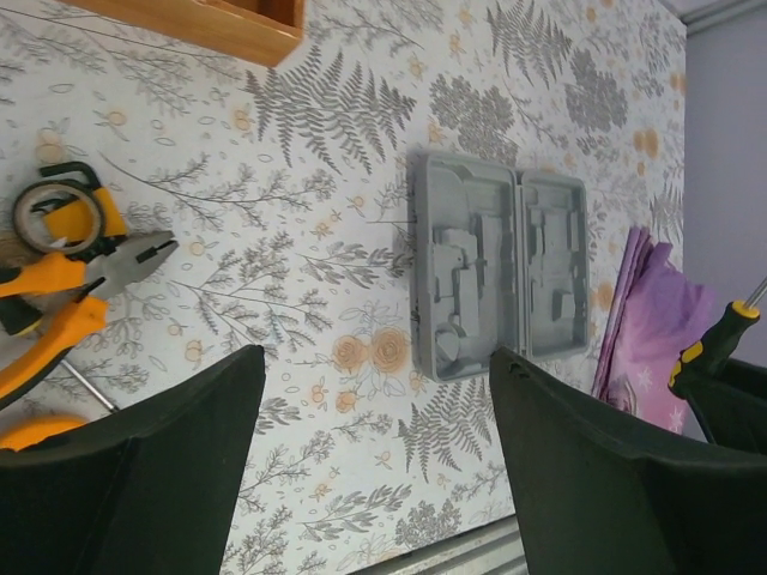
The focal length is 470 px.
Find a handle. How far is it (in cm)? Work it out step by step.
Pixel: (54, 274)
Edge pixels: (41, 259), (44, 292)
Span in pixels = √((44 − 41)² + (292 − 259)²) = 33 px
True span ≈ 1.7 cm
Distance from the camera = focal length × true span ÷ span in pixels = 470 × 1.7 ÷ 33 = 24.2 cm
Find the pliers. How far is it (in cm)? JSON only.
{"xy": [104, 276], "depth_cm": 25.6}
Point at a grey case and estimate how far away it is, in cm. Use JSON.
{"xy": [501, 258], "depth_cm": 47.4}
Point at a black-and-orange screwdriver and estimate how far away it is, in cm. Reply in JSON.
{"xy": [704, 358], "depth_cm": 30.5}
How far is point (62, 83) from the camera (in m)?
0.261
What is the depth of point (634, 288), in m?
0.627
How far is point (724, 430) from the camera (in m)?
0.306
